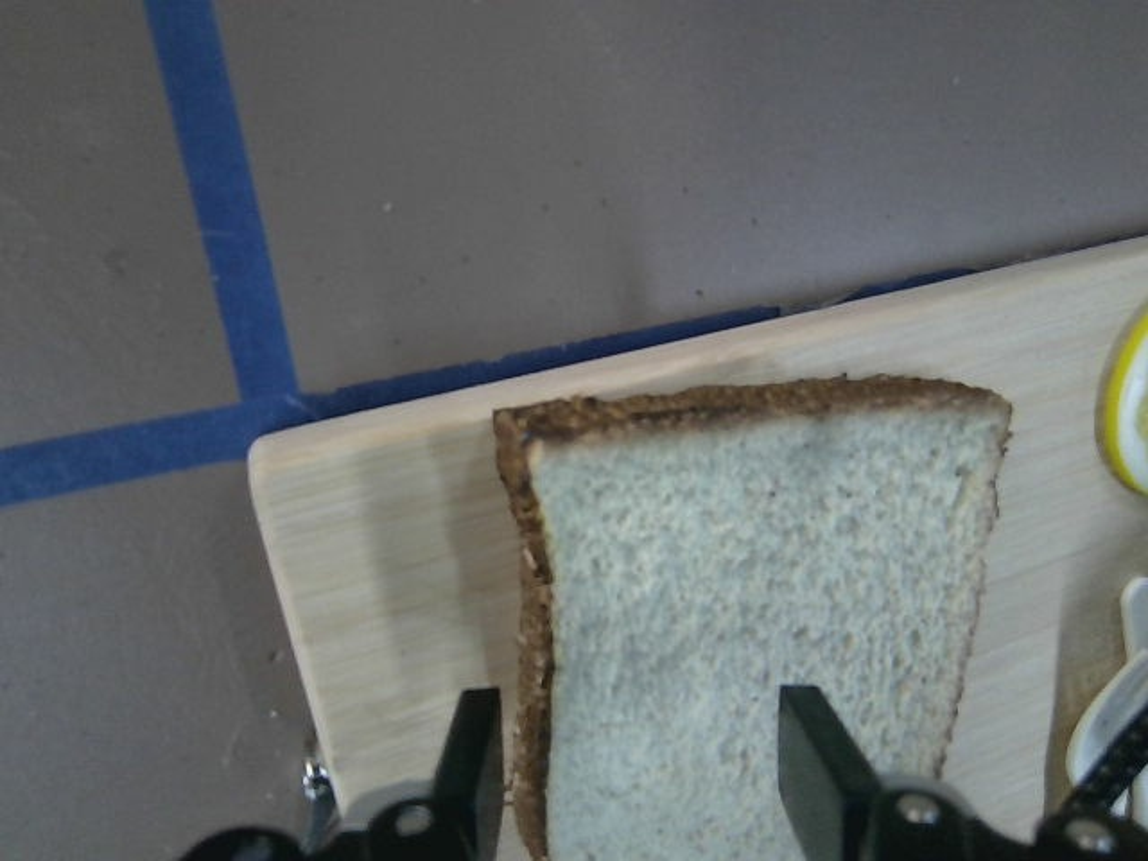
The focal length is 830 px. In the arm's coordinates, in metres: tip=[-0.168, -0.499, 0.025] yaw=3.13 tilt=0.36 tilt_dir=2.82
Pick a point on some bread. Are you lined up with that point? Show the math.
Bread: at (730, 542)
Going straight down, the gripper lands at: (636, 727)
Error right in the image ≈ 0.019 m
Error up in the image ≈ 0.036 m
Image right, in the arm's axes = (cos(yaw), sin(yaw)) = (cos(3.13), sin(3.13)) = (-1.000, 0.012)
Image up, in the arm's axes = (-sin(yaw), cos(yaw)) = (-0.012, -1.000)
Move = error right × image right + error up × image up = 0.019 × (-1.000, 0.012) + 0.036 × (-0.012, -1.000) = (-0.019, -0.036) m
Target = tip + move = (-0.168, -0.499) + (-0.019, -0.036) = (-0.187, -0.535) m
Length of the move = √((-0.019)² + (-0.036)²) = 0.041 m
Lined up (within 0.02 m)? 0.041 ≥ 0.02, so no
